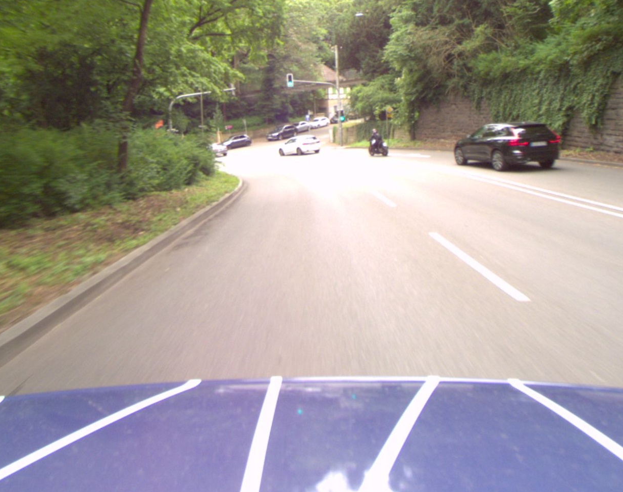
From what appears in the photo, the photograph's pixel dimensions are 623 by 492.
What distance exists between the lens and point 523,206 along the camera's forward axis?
10.5 meters

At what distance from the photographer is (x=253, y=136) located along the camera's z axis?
60640mm

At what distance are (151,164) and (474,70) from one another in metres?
19.1

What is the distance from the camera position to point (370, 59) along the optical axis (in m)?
41.8

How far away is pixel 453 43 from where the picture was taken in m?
25.0

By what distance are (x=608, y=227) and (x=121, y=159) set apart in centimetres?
991

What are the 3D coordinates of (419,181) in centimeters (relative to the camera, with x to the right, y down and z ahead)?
(356, -220, 1568)

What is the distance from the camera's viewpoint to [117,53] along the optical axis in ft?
47.1

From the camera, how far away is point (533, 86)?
68.0 feet

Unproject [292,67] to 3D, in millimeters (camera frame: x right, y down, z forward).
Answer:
(-2944, -27929, 69198)

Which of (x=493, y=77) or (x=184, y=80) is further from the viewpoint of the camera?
(x=493, y=77)

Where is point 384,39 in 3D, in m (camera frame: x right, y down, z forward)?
(6.74, -19.04, 40.77)

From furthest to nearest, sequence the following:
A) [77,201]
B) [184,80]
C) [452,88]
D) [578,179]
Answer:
1. [452,88]
2. [184,80]
3. [578,179]
4. [77,201]

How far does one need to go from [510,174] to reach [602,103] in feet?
16.0

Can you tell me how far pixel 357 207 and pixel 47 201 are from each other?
6.70 m

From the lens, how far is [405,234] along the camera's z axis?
821cm

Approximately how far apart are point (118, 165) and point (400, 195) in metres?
7.42

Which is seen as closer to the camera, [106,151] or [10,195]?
[10,195]

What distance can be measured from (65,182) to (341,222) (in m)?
5.32

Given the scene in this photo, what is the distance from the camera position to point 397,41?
26.8 metres

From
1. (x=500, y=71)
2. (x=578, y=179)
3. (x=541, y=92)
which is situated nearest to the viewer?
(x=578, y=179)

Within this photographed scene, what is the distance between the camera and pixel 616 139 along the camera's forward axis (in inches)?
657

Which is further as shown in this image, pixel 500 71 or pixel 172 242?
pixel 500 71
